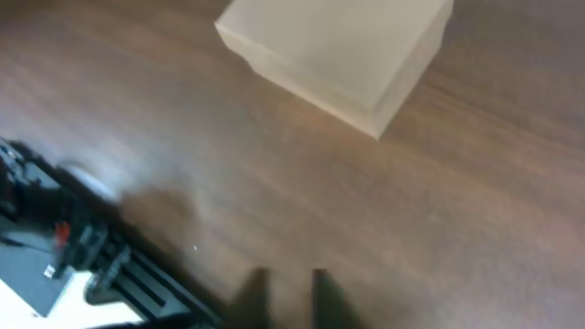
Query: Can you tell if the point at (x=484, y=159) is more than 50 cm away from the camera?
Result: No.
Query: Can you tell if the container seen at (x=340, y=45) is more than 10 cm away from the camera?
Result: Yes.
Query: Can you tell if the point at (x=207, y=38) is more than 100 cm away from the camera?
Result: No.
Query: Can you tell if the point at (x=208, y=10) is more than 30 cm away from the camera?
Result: Yes.
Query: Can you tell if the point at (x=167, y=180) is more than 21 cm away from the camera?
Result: Yes.
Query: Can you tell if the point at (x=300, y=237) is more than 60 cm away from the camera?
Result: No.
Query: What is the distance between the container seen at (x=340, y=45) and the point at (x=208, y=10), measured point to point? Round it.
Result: About 29 cm.
